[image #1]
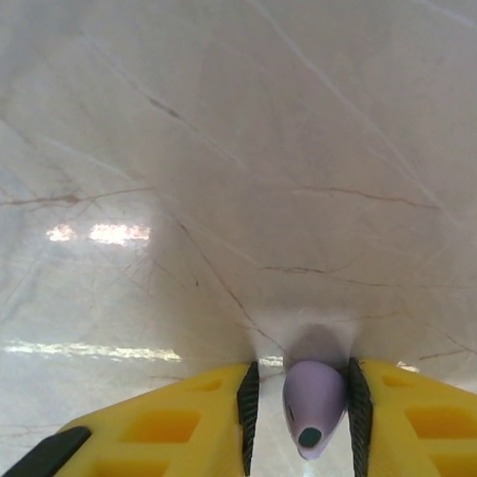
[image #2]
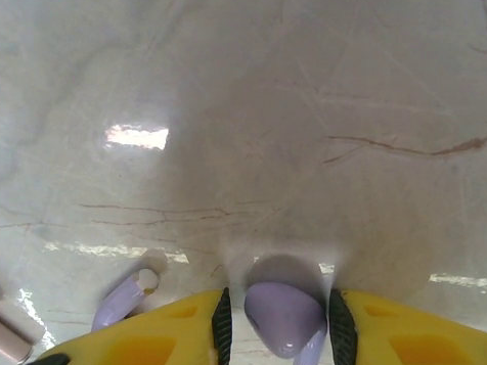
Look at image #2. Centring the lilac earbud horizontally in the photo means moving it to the right.
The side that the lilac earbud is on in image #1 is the right.
